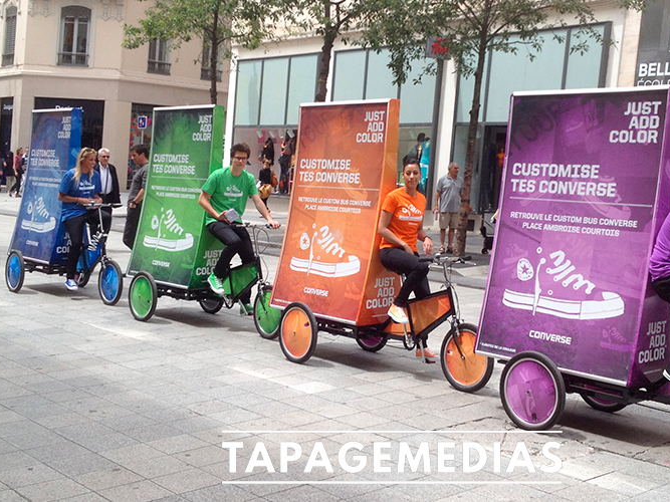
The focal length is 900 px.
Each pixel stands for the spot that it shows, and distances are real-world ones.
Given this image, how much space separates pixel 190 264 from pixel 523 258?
438cm

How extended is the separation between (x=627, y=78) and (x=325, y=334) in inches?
508

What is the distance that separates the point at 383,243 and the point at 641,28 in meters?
14.0

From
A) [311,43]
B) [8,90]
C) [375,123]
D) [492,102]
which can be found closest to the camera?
[375,123]

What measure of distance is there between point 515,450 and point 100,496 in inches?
96.2

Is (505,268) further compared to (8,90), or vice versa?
(8,90)

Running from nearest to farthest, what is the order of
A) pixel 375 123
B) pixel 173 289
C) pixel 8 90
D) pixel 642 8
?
pixel 375 123 < pixel 173 289 < pixel 642 8 < pixel 8 90

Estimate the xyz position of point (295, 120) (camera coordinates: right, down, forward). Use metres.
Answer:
(-1.23, -4.09, 28.51)

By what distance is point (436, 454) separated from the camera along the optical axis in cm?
527

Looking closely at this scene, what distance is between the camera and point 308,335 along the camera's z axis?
7705 millimetres

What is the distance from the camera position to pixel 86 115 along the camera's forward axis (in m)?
40.2

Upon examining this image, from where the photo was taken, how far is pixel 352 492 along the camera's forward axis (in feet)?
15.0

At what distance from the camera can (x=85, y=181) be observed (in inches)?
437

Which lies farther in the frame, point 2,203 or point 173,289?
point 2,203

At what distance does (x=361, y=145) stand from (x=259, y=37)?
47.5 feet

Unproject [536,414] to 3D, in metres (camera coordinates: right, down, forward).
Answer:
(1.32, 1.07, 5.87)

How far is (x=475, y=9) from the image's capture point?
18.5 meters

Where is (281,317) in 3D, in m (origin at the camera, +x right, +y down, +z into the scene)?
(-0.47, 0.59, 7.99)

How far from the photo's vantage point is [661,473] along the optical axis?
5038mm

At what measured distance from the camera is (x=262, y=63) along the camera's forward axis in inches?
1201

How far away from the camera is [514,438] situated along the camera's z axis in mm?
5726

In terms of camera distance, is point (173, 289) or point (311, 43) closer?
point (173, 289)

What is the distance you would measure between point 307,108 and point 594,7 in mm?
13847
